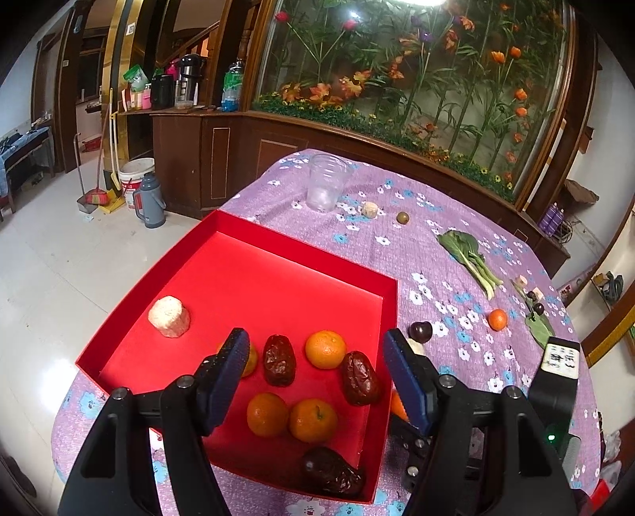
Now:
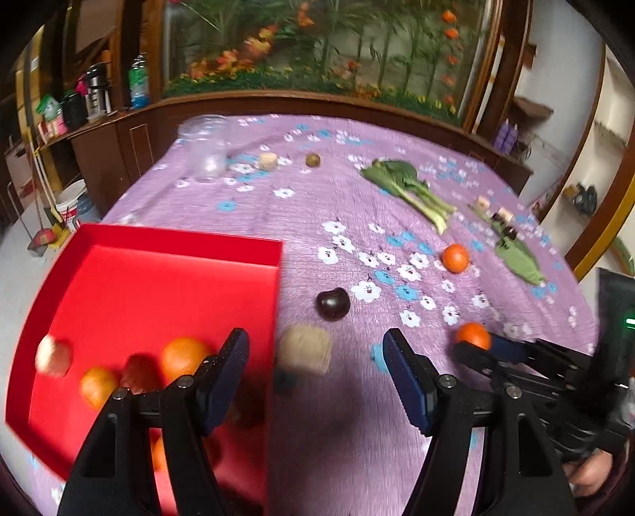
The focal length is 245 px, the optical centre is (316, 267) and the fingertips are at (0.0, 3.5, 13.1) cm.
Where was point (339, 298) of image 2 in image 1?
[426, 329]
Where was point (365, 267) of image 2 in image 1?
[439, 312]
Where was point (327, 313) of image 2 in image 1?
[417, 337]
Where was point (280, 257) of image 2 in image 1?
[396, 292]
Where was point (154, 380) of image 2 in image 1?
[297, 361]
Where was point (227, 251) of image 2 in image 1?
[352, 276]
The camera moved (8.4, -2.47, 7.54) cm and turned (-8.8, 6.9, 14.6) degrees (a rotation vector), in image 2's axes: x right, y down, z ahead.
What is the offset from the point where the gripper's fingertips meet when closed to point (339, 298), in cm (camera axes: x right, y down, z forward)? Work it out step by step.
Match in image 1: (426, 329)
Lens distortion: too large to triangulate
Depth by eye ≈ 19.2 cm
Right of the camera = (x - centre x) · depth / focal length = (339 - 316) · 19.2 / 245 = 1.8 cm
Down from the camera = (y - centre y) · depth / focal length = (298 - 267) · 19.2 / 245 = 2.4 cm
From the fingertips = (right, down, depth) - fingertips = (1.8, 2.4, 19.2) - (0.0, 3.5, 13.1) = (1.8, -1.1, 6.1) cm
Between the fingers? no
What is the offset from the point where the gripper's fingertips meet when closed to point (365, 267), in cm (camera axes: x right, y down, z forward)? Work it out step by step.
Match in image 1: (439, 312)
Lens distortion: too large to triangulate
Depth by eye ≈ 24.2 cm
Right of the camera = (x - centre x) · depth / focal length = (365 - 316) · 24.2 / 245 = 4.8 cm
Down from the camera = (y - centre y) · depth / focal length = (267 - 267) · 24.2 / 245 = 0.0 cm
From the fingertips = (right, down, depth) - fingertips = (4.8, 0.0, 24.2) - (0.0, 3.5, 13.1) = (4.8, -3.5, 11.1) cm
Between the fingers? no
